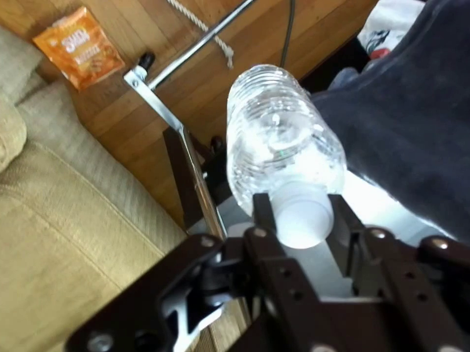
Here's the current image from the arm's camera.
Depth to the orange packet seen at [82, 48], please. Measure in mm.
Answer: 829
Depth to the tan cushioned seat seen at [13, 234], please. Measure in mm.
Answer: 522
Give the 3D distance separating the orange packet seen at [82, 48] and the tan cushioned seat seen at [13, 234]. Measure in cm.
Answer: 49.0
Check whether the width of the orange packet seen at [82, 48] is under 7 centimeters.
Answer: Nope.
